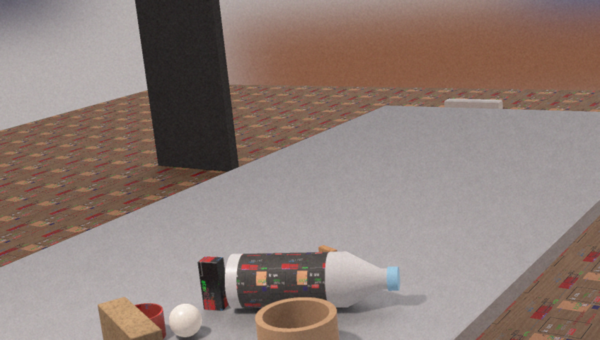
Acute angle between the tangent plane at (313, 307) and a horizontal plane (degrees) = 90
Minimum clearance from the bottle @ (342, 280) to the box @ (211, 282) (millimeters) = 10
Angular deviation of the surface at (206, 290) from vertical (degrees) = 0
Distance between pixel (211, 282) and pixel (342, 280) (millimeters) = 175
